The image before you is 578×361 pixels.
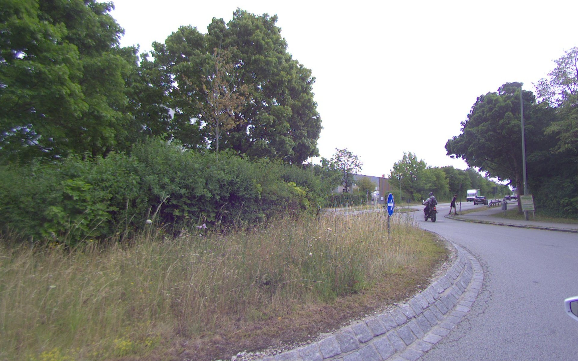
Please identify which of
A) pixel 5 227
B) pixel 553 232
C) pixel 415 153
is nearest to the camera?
pixel 5 227

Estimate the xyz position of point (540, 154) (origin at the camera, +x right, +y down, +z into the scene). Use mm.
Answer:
(17956, -1937, 21339)

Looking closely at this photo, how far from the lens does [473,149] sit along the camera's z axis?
21.1m

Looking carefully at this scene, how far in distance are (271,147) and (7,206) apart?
28.0ft

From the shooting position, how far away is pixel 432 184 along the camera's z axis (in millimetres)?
72701

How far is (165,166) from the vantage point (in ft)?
20.8

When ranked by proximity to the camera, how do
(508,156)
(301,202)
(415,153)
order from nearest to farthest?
(301,202) → (508,156) → (415,153)

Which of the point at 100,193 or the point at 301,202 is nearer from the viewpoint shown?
the point at 100,193

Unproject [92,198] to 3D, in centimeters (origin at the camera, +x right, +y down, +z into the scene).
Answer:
(-357, 27, 531)

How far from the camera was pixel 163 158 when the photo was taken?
662 centimetres

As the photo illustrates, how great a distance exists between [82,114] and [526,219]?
817 inches

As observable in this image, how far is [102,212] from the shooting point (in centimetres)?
532

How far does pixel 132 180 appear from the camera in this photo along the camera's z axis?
233 inches

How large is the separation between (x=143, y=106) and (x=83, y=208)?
30.6 ft

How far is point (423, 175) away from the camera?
2853 inches

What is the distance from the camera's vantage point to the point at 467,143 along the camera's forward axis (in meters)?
21.3

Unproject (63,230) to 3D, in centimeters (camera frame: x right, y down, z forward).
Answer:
(-412, 83, 535)

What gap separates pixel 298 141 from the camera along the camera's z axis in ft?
46.9

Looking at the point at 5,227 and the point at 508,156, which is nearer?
the point at 5,227

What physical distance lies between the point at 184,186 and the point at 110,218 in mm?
1459

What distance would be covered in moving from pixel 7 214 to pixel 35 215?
1325 millimetres

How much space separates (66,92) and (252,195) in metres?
4.70

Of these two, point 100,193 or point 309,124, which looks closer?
point 100,193
